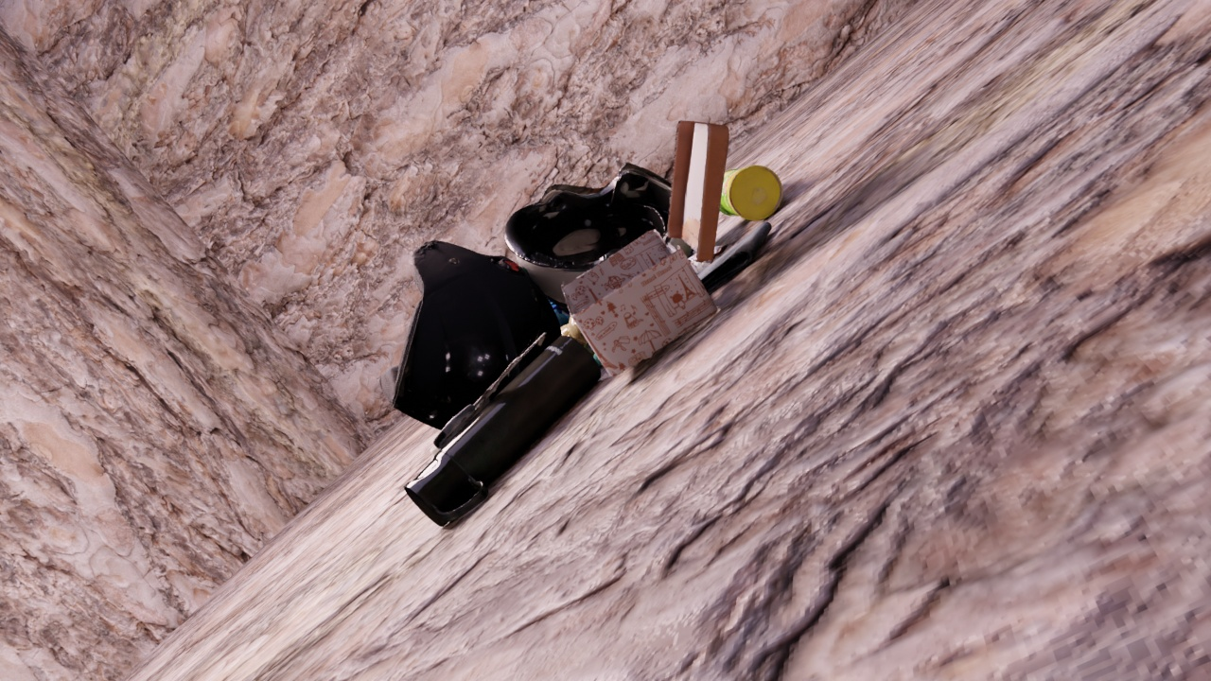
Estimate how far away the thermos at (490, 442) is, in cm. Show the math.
Opposite edges: (584, 347), (423, 512)
Physical span across the line of sight: about 25.0 cm
Span in the image = sqrt((584 - 423)^2 + (512 - 347)^2) = 231 px
Focal length: about 870 px
Distance = focal length * physical span / span in the image = 870 * 25.0 / 231 = 94.2 cm
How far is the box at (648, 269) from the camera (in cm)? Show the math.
Opposite edges: (727, 131), (584, 339)
Physical span across the line of sight: about 26.3 cm
Span in the image = sqrt((727 - 584)^2 + (339 - 131)^2) = 252 px
Distance = focal length * physical span / span in the image = 870 * 26.3 / 252 = 90.8 cm
